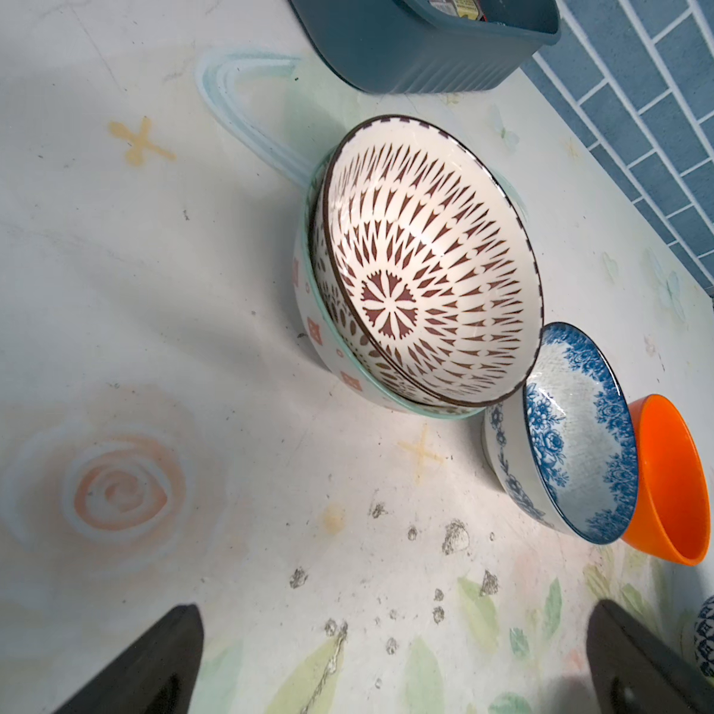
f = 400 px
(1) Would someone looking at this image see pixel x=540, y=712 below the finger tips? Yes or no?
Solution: Yes.
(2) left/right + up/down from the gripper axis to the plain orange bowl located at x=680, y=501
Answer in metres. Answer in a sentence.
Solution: To line the gripper up with the plain orange bowl located at x=680, y=501 in its own frame, it should move 0.219 metres right and 0.125 metres down.
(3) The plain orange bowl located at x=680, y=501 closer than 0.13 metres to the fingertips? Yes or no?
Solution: no
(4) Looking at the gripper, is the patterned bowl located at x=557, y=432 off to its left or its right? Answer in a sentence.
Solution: Compared with the jaws, the patterned bowl located at x=557, y=432 is off to the right.
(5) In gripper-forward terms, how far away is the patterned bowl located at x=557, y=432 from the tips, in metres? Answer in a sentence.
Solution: Looking down the gripper's axis, the fingertips are behind the patterned bowl located at x=557, y=432 by 0.165 metres.
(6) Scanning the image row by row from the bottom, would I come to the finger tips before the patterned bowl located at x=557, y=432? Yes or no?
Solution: Yes.
